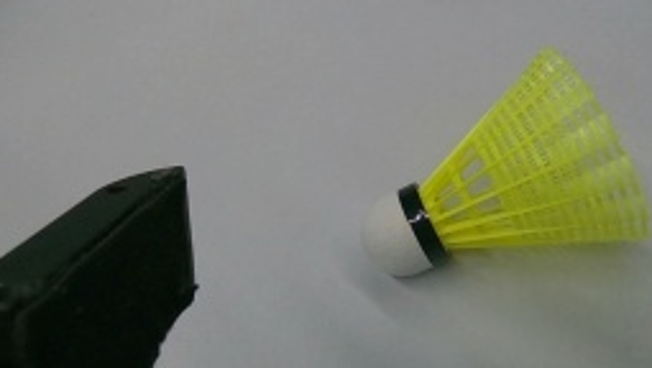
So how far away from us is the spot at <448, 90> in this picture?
It's about 229 millimeters away.
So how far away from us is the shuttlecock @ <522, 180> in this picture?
It's about 146 millimeters away.
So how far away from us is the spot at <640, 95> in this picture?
It's about 203 millimeters away.
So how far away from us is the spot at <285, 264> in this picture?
It's about 194 millimeters away.
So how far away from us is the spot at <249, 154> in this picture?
It's about 231 millimeters away.
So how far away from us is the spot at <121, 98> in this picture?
It's about 272 millimeters away.
